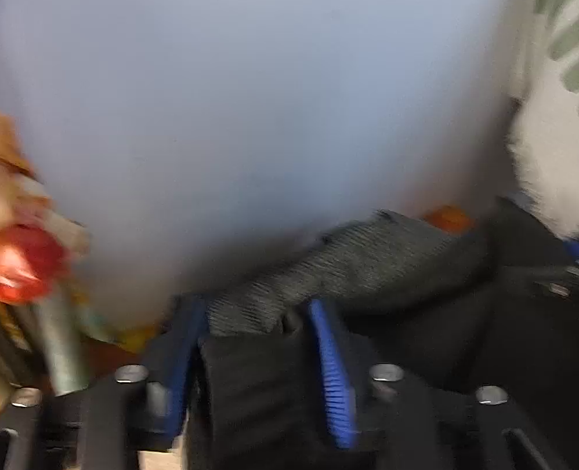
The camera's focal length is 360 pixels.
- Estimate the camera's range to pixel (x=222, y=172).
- 21.9 centimeters
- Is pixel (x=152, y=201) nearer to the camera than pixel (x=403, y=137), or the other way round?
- pixel (x=152, y=201)
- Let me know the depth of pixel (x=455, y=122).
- 33.9 centimeters
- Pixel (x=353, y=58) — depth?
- 21.6 centimeters
